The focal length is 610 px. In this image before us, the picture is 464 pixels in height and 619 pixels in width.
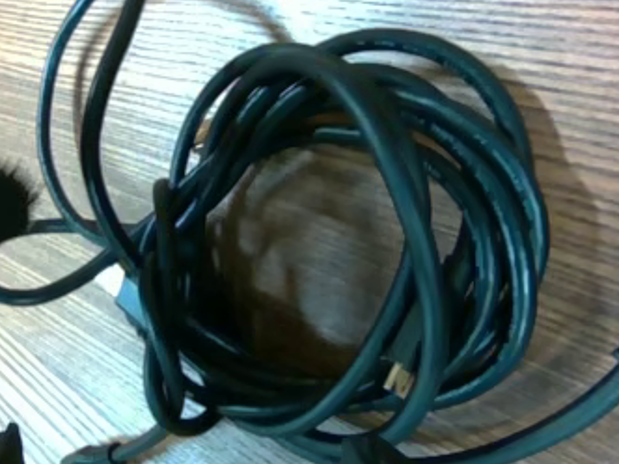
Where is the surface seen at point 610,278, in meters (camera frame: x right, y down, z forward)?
(0.066, 0.011, 0.150)

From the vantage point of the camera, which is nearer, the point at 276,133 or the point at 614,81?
the point at 614,81

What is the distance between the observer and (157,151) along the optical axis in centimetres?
22.0

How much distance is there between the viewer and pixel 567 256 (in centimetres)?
15.4

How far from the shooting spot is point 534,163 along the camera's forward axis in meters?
0.158

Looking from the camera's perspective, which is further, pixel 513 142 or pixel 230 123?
pixel 230 123

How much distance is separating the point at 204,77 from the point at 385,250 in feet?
0.294

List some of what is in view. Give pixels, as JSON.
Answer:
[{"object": "cables", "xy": [422, 245]}]

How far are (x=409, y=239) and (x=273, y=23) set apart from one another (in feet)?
0.329

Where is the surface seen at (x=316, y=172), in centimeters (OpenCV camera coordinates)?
(0.1, -1.8, 18.7)

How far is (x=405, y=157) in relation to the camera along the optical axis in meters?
0.132

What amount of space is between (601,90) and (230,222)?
10.9cm

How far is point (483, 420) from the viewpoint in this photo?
16.2 cm

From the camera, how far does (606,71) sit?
152 mm

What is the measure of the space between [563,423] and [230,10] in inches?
6.14

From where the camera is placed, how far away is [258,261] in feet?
0.646

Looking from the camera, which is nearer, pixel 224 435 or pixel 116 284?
pixel 224 435

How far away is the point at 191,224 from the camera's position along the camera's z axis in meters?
0.180
